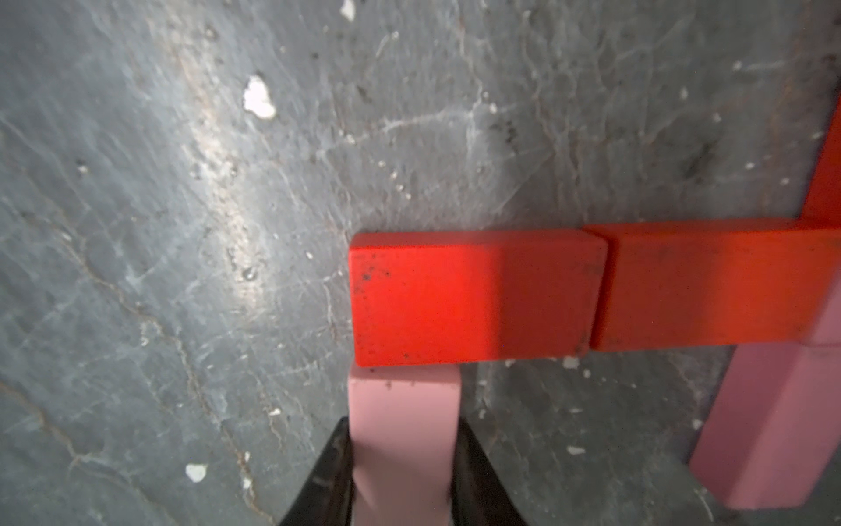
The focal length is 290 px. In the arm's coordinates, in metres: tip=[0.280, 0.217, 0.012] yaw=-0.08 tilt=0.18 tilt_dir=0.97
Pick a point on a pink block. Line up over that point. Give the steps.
Pink block: pixel (401, 400)
Going straight down, the gripper lands at: (406, 431)
Gap right in the picture ≈ -0.003 m
Gap up in the picture ≈ 0.022 m
Picture right, in the arm's axes = (cos(yaw), sin(yaw)) = (cos(-0.08), sin(-0.08)) = (0.997, -0.080)
Picture up, in the arm's axes = (-sin(yaw), cos(yaw)) = (0.080, 0.997)
Move = gap right × picture right + gap up × picture up = -0.003 × (0.997, -0.080) + 0.022 × (0.080, 0.997) = (-0.001, 0.022) m
New position = tip + move = (0.280, 0.217) + (-0.001, 0.022) = (0.279, 0.239) m
Length of the move = √((-0.001)² + 0.022²) = 0.022 m
Lined up to begin with (within 0.02 m)? 0.022 ≥ 0.02, so no
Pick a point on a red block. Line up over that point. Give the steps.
Red block: pixel (457, 296)
Going straight down, the gripper lands at: (406, 431)
Gap right in the picture ≈ 0.010 m
Gap up in the picture ≈ 0.049 m
Picture right, in the arm's axes = (cos(yaw), sin(yaw)) = (cos(-0.08), sin(-0.08)) = (0.997, -0.080)
Picture up, in the arm's axes = (-sin(yaw), cos(yaw)) = (0.080, 0.997)
Move = gap right × picture right + gap up × picture up = 0.010 × (0.997, -0.080) + 0.049 × (0.080, 0.997) = (0.014, 0.048) m
New position = tip + move = (0.280, 0.217) + (0.014, 0.048) = (0.294, 0.265) m
Length of the move = √(0.014² + 0.048²) = 0.050 m
Lined up to begin with (within 0.02 m)? 0.050 ≥ 0.02, so no
